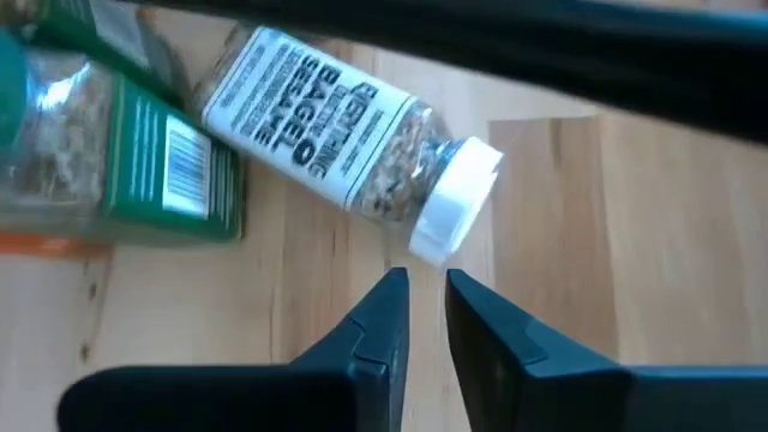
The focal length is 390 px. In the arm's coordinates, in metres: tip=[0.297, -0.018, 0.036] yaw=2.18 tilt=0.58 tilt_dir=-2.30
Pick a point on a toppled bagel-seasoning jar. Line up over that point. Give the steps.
Toppled bagel-seasoning jar: at (348, 156)
Where the gripper would land: (432, 288)
Error right in the picture ≈ -0.025 m
Error up in the picture ≈ 0.042 m
Picture right, in the arm's axes = (cos(yaw), sin(yaw)) = (cos(2.18), sin(2.18)) = (-0.572, 0.820)
Picture up, in the arm's axes = (-sin(yaw), cos(yaw)) = (-0.820, -0.572)
Move = error right × picture right + error up × picture up = -0.025 × (-0.572, 0.820) + 0.042 × (-0.820, -0.572) = (-0.020, -0.045) m
Target = tip + move = (0.297, -0.018) + (-0.020, -0.045) = (0.277, -0.063) m
Distance to move = √((-0.020)² + (-0.045)²) = 0.049 m
Lined up before moving (within 0.02 m)? 0.049 ≥ 0.02, so no
